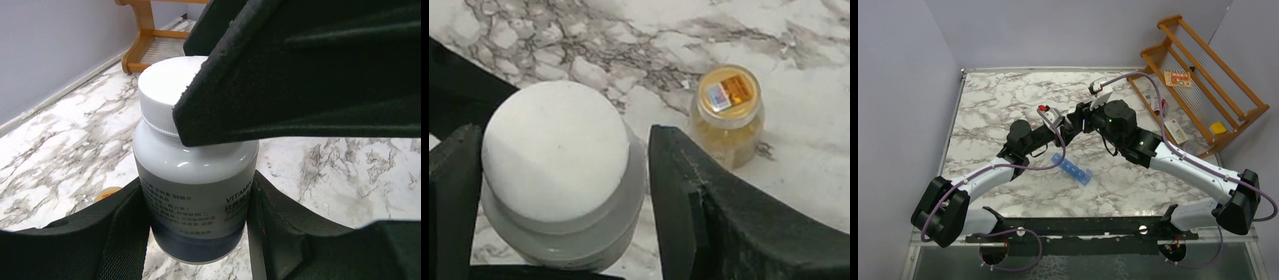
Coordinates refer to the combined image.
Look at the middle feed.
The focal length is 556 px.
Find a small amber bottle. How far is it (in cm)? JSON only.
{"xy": [729, 111], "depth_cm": 34.3}
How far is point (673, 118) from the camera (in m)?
0.448
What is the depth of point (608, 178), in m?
0.138
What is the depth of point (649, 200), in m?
0.418
